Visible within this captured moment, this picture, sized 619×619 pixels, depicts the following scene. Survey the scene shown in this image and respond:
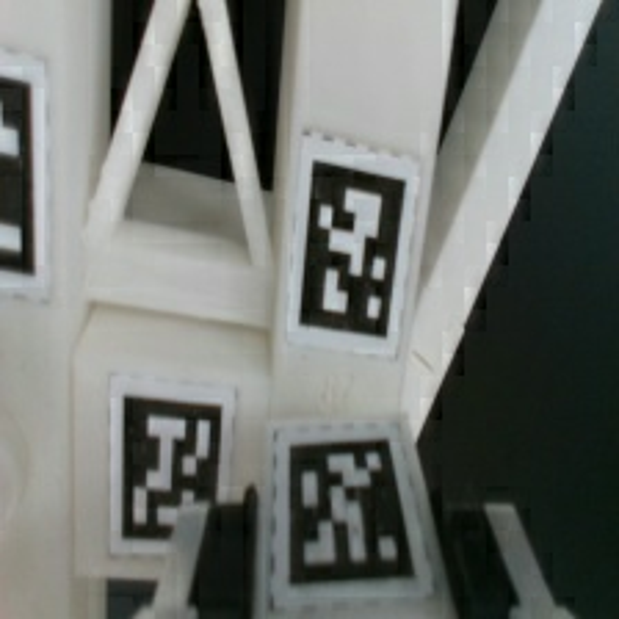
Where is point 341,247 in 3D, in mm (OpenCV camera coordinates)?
(6, -7, 97)

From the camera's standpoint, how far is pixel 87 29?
0.090 metres

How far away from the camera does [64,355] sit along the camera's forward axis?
0.095m

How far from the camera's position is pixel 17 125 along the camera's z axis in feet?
0.279

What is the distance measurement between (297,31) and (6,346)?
2.81 inches

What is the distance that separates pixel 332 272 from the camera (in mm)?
98

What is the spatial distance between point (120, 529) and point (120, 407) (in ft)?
0.061

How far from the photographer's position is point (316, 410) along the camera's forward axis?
0.102 meters

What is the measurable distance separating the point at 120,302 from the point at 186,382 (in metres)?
0.019

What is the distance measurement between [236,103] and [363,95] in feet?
0.091

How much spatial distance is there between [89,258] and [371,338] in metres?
0.064

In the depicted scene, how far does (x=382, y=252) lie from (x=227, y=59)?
1.63 inches

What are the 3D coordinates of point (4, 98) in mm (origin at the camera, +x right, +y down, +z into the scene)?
(-59, -22, 84)

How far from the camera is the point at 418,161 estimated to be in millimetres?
96

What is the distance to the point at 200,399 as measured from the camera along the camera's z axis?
0.330ft

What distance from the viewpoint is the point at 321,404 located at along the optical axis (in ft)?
0.337

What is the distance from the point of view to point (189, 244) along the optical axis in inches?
4.05

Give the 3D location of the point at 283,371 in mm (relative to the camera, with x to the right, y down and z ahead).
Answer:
(-7, 9, 100)
